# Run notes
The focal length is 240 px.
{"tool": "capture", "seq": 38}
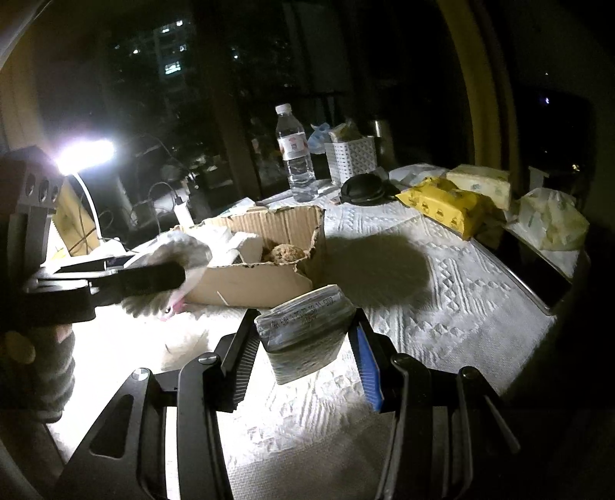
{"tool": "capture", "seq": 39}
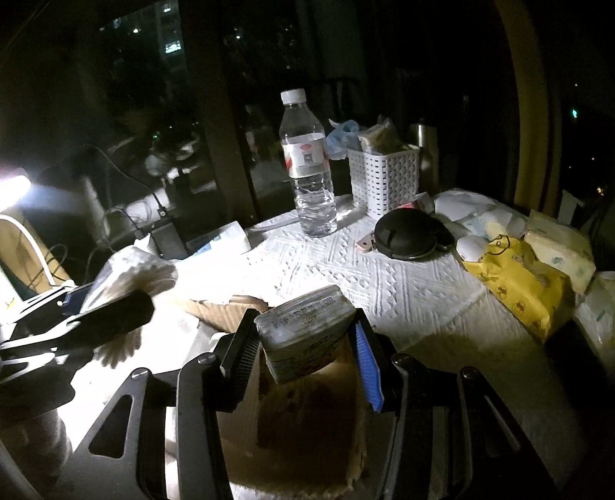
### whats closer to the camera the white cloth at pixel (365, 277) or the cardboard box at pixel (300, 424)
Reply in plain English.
The nearer one is the cardboard box.

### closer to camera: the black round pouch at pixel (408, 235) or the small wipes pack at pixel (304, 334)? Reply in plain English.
The small wipes pack is the nearer one.

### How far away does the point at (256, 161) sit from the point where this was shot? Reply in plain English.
That's 16.7 inches.

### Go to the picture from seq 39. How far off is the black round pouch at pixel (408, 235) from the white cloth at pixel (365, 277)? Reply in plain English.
The distance is about 3.0 inches.

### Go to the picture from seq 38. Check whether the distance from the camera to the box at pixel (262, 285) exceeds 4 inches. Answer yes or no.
Yes.

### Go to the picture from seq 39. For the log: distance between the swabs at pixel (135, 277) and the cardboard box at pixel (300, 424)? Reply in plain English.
Around 5.4 inches.

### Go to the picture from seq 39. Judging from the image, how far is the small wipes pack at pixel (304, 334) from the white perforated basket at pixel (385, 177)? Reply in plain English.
That's roughly 12.0 inches.

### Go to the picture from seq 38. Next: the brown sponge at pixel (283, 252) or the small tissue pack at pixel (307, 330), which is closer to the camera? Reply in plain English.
The closer one is the small tissue pack.

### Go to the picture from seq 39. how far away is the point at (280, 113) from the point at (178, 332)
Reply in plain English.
Best guess: 15.4 inches.

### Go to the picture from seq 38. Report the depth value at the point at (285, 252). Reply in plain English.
Around 11.3 inches.

